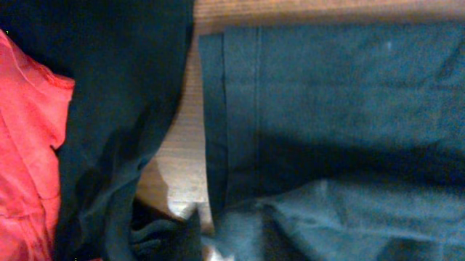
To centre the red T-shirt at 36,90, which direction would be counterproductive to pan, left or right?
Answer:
right
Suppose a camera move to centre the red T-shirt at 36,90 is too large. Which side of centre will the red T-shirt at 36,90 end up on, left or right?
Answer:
right
